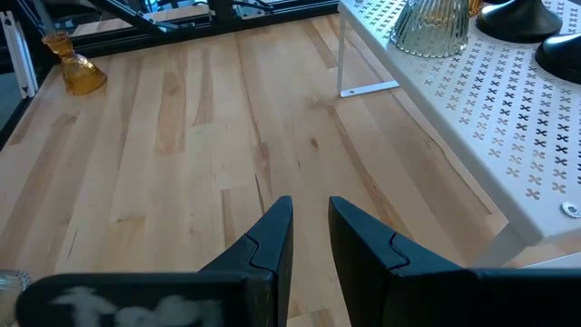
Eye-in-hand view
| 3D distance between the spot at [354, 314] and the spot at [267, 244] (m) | 0.04 |
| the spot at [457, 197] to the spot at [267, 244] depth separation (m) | 0.26 |
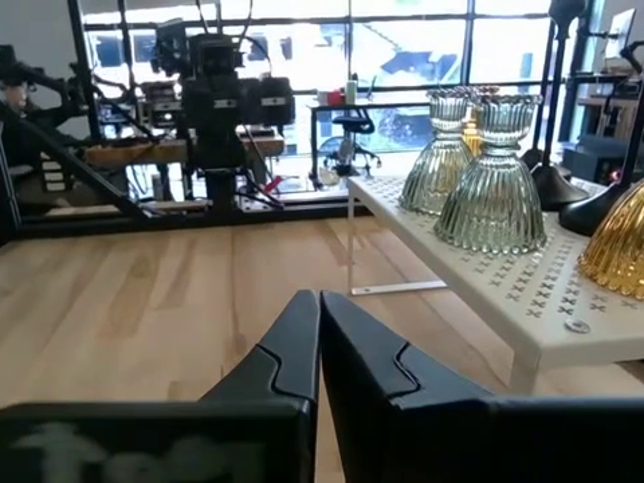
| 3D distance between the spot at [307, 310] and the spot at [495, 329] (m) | 0.15 |
